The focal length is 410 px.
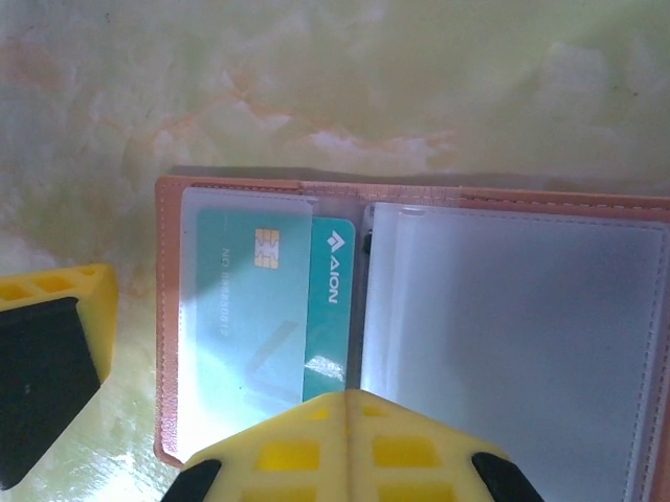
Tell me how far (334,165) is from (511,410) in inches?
3.06

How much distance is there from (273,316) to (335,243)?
0.032 meters

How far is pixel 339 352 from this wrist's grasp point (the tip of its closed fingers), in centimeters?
2.6

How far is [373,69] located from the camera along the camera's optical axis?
0.354ft

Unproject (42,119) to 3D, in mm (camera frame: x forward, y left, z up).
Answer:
(177, 129, 58)

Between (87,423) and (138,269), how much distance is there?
0.270ft

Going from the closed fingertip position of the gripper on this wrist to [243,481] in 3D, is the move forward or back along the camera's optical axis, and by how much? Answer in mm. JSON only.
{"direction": "back", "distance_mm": 34}

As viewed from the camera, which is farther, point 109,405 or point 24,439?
point 109,405

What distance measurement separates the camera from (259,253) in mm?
128

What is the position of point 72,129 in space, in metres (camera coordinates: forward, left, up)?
(0.167, 0.110, 0.051)

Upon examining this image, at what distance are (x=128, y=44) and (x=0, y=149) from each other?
9.9 cm

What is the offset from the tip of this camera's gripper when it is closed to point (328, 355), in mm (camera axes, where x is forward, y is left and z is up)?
(27, 5, 6)

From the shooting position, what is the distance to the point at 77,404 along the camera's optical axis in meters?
0.129

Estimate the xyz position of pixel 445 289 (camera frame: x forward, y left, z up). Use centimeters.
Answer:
(10.1, -2.7, -0.9)

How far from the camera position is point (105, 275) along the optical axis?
142 millimetres

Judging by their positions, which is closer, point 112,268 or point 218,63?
point 218,63

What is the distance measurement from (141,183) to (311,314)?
0.084 m

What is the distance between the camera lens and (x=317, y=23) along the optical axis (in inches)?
4.48

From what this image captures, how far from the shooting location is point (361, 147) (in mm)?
111

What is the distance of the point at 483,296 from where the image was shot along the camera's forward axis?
0.098m

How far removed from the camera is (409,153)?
0.346ft

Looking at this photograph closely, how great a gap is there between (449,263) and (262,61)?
82 millimetres

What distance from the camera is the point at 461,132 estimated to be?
0.326ft

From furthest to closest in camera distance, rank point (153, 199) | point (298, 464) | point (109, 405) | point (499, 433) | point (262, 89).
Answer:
1. point (109, 405)
2. point (153, 199)
3. point (262, 89)
4. point (499, 433)
5. point (298, 464)

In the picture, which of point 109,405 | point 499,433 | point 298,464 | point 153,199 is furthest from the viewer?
point 109,405

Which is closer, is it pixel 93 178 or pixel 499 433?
pixel 499 433

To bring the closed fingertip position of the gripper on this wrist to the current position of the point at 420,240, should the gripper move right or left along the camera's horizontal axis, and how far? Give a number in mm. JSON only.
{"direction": "right", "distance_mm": 19}
